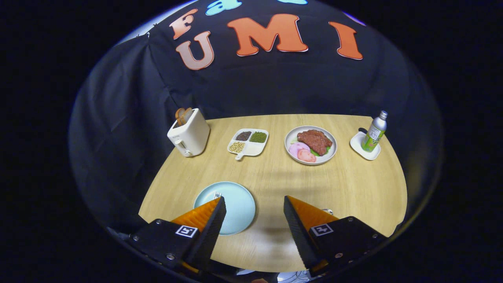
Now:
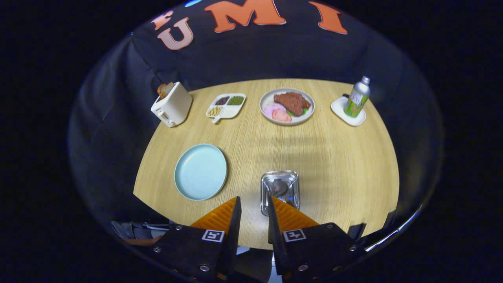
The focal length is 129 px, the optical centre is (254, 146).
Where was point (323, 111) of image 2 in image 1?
[343, 148]
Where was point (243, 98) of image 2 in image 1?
[266, 135]
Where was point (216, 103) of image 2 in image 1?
[237, 137]
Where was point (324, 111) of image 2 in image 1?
[344, 148]
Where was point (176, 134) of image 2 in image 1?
[192, 165]
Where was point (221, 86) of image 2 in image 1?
[241, 118]
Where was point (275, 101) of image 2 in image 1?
[299, 140]
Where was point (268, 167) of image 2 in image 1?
hidden
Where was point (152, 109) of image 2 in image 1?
[169, 135]
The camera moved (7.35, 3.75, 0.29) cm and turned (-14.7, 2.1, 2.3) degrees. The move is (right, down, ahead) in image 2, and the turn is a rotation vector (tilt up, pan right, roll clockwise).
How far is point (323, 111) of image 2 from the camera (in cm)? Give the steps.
Same point in image 1: (343, 148)
Lens distortion: too large to triangulate
Estimated depth ≈ 40.4 cm
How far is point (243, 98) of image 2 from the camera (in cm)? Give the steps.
Same point in image 1: (266, 135)
Lens distortion: too large to triangulate
Estimated depth ≈ 52.3 cm
